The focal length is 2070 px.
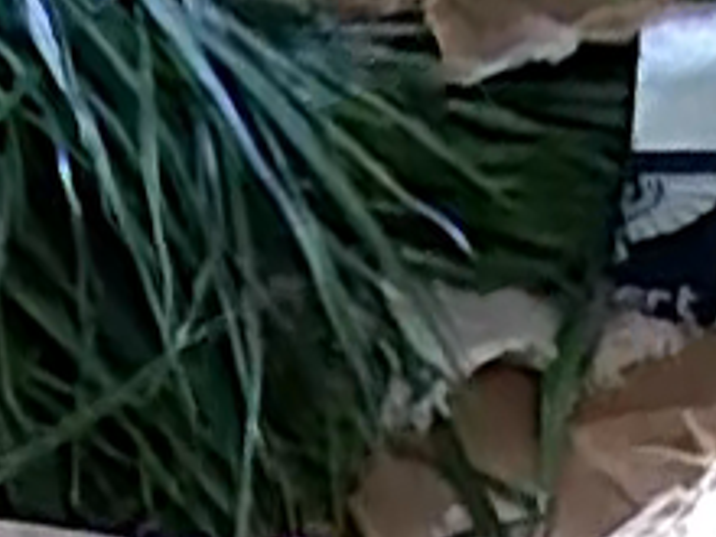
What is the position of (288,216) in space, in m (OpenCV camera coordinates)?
(-0.039, -0.029, 1.171)

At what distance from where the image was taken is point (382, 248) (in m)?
1.32

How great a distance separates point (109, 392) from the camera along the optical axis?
3.343ft

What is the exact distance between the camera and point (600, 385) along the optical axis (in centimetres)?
127.0

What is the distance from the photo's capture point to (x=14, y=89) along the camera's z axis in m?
1.05

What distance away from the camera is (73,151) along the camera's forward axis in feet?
3.48

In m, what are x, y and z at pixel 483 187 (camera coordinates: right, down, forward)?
(0.078, -0.050, 1.294)

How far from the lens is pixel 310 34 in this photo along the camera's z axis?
4.426 ft

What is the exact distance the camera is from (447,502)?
117.8 cm

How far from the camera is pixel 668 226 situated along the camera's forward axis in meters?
1.26

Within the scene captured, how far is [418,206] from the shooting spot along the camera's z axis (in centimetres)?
129.1

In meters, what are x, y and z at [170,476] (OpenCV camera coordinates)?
(-0.094, 0.104, 1.033)
